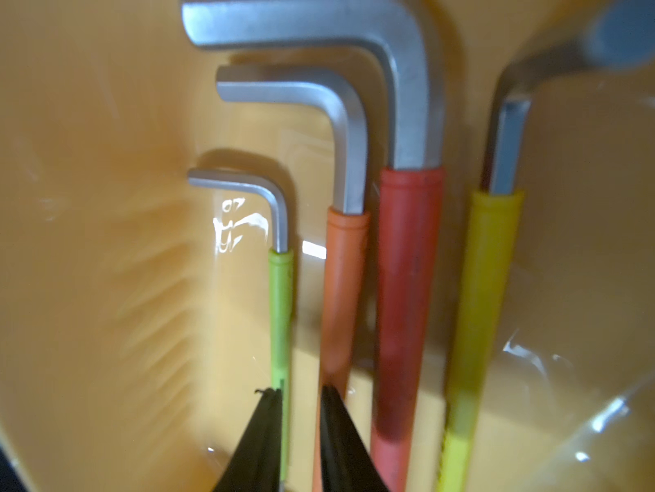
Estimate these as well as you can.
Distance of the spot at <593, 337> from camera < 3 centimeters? no
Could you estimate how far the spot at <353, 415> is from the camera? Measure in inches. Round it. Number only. 4
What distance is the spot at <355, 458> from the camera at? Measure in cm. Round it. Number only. 6
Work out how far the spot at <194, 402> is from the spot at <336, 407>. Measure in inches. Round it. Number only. 3
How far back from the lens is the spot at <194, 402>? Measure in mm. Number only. 131
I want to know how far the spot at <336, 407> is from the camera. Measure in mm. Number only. 82
